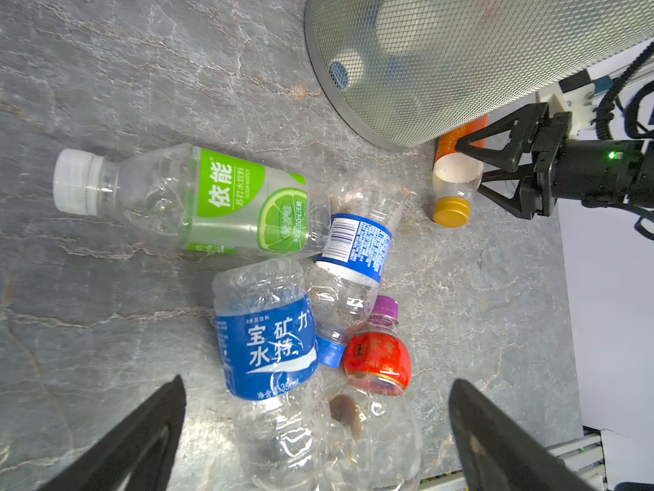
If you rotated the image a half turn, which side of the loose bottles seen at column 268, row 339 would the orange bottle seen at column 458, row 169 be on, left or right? left
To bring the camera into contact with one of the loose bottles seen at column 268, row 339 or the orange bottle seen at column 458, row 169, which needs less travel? the loose bottles
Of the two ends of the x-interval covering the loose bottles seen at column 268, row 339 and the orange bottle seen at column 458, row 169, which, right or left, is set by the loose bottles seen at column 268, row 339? left
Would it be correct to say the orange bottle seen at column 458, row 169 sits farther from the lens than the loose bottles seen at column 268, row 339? yes
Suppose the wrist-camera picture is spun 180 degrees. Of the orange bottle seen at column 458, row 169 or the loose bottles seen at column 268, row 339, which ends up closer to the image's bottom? the orange bottle
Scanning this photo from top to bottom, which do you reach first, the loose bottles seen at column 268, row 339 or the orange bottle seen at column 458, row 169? the orange bottle
